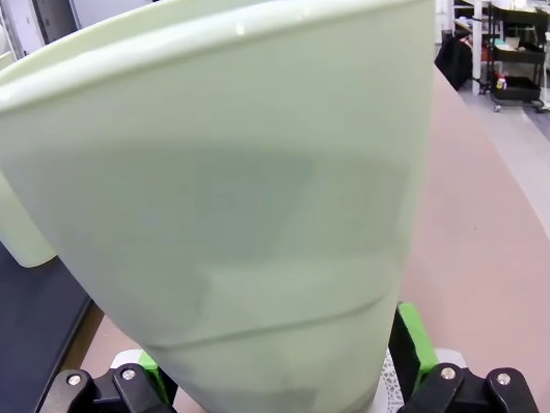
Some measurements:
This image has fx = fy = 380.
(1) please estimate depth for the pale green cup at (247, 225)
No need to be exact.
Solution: Somewhere near 6 cm.
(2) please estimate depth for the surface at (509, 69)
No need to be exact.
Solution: Somewhere near 221 cm.
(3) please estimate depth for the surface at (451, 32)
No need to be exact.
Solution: Somewhere near 269 cm.
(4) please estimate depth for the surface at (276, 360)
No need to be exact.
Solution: Somewhere near 8 cm.
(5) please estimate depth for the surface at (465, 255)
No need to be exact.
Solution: Somewhere near 20 cm.
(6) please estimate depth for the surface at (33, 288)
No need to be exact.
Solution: Somewhere near 24 cm.
